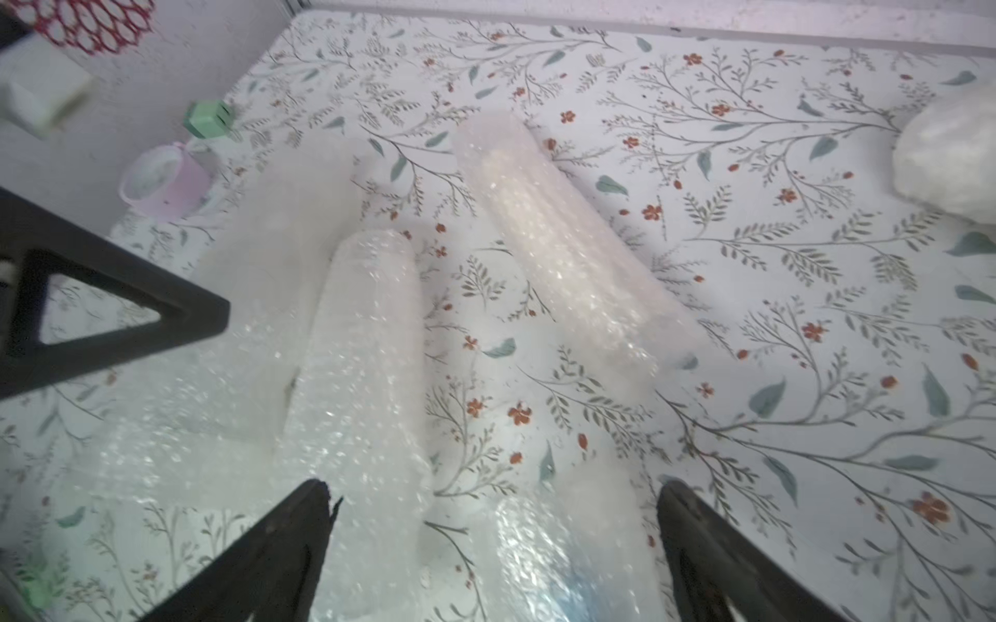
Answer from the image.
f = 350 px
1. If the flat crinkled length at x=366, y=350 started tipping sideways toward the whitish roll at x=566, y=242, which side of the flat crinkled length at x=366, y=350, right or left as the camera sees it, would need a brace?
right
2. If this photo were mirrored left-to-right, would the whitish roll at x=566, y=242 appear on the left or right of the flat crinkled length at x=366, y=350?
left
